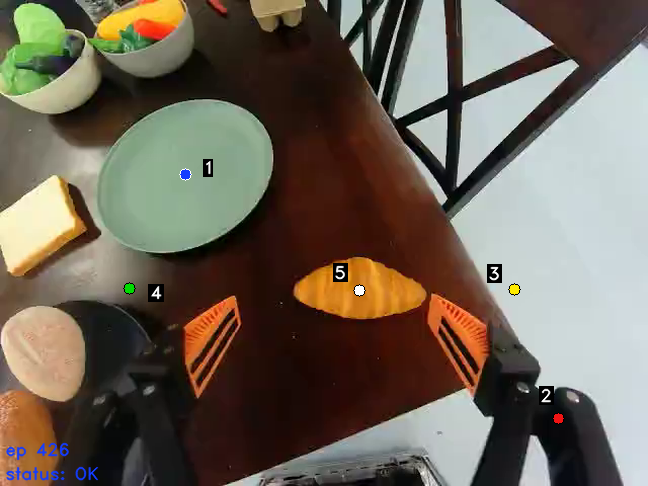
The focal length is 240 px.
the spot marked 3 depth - 101.6 centimetres
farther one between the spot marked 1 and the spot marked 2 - The spot marked 1
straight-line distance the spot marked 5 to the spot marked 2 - 16.5 centimetres
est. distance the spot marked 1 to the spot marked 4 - 17.0 centimetres
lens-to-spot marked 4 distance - 30.7 centimetres
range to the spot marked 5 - 24.4 centimetres
